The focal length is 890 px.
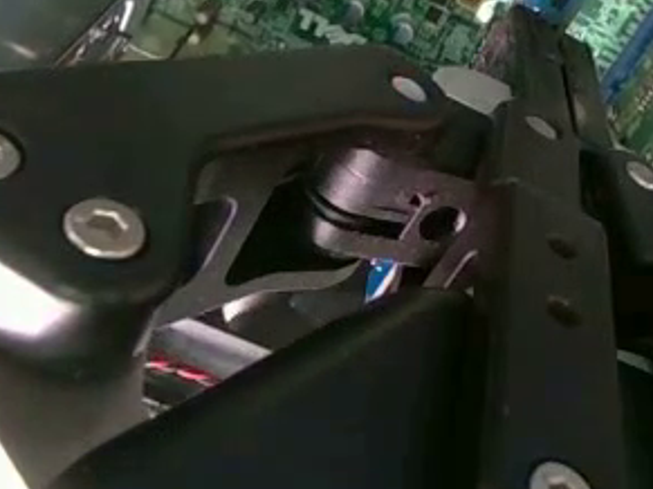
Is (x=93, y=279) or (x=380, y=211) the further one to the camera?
(x=380, y=211)

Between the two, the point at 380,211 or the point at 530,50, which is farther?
the point at 530,50

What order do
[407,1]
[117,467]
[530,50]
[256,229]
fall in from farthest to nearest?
[407,1]
[530,50]
[256,229]
[117,467]

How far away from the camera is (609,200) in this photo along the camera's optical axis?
116 mm

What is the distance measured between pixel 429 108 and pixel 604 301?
0.124 feet

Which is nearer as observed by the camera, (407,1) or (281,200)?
(281,200)

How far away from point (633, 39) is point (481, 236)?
0.751ft

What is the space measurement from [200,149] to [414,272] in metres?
0.041

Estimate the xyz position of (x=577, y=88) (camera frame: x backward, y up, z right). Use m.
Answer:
(-0.139, 0.025, 0.041)

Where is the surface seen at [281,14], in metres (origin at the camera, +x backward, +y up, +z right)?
(-0.321, 0.083, -0.016)

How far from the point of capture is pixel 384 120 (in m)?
0.106

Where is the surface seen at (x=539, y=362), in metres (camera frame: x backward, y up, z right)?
(-0.077, -0.010, 0.018)

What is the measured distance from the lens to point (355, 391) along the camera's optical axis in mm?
77

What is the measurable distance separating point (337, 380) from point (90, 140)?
0.031 meters

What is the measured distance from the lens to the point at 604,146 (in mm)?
128

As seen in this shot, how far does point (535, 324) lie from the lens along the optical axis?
0.081m

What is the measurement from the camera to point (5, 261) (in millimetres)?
72

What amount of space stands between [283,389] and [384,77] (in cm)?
5.1

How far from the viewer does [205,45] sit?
33.4 cm

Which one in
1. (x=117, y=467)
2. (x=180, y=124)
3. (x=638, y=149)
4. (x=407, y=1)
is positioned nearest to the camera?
(x=117, y=467)

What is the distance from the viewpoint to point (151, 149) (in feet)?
0.283

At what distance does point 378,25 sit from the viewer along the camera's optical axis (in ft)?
1.037
